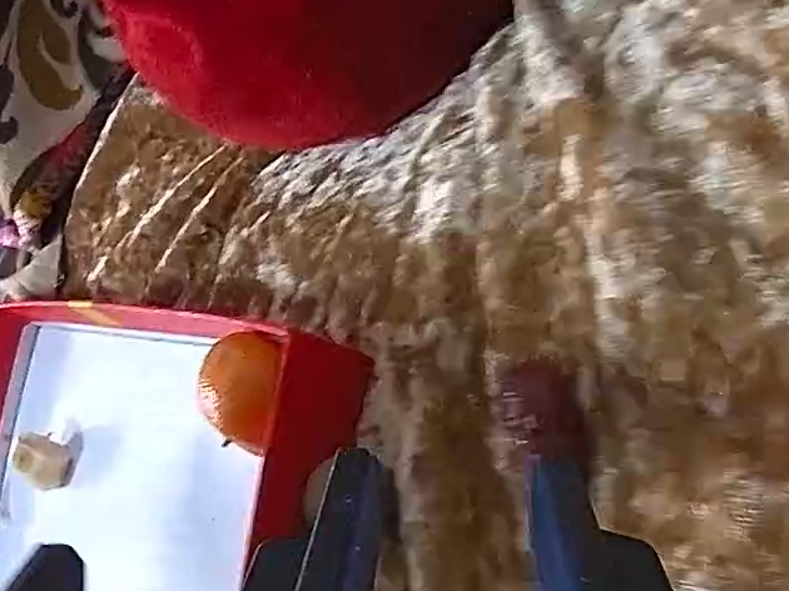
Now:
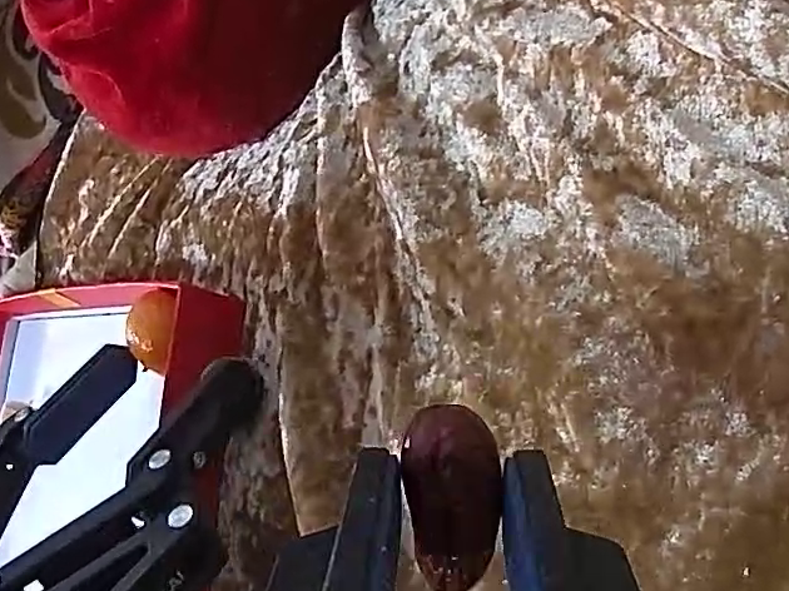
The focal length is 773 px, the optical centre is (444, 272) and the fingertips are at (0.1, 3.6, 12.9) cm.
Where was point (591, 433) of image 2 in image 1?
out of view
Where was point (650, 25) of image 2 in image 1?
out of view
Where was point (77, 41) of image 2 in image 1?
out of view
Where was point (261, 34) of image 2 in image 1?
out of view
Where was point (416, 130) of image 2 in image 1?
[645, 146]
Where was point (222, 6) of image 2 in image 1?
out of view
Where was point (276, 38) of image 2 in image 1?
[425, 0]
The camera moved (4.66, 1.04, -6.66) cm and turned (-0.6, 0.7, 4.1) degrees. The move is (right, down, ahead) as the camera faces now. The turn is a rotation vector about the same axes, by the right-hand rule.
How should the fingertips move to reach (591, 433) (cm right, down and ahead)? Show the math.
Match in image 1: out of view, so can't triangulate
Depth by eye ≈ 17.5 cm
Right of the camera = (x - centre x) × depth / focal length = (591 - 444) × 17.5 / 773 = 3.3 cm
Down from the camera = (y - centre y) × depth / focal length = (433 - 272) × 17.5 / 773 = 3.6 cm
From the fingertips = (right, down, depth) - fingertips = (3.3, 3.6, 17.5) - (0.1, 3.6, 12.9) = (3.2, 0.0, 4.6) cm
Between the fingers? no
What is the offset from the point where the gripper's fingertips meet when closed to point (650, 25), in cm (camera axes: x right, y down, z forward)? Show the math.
Match in image 1: out of view, so can't triangulate
Depth by eye ≈ 17.3 cm
Right of the camera ≈ 4.9 cm
Down from the camera ≈ -5.9 cm
From the fingertips = (right, down, depth) - fingertips = (4.9, -5.9, 17.3) - (0.1, 3.6, 12.9) = (4.8, -9.5, 4.4) cm
Between the fingers? no
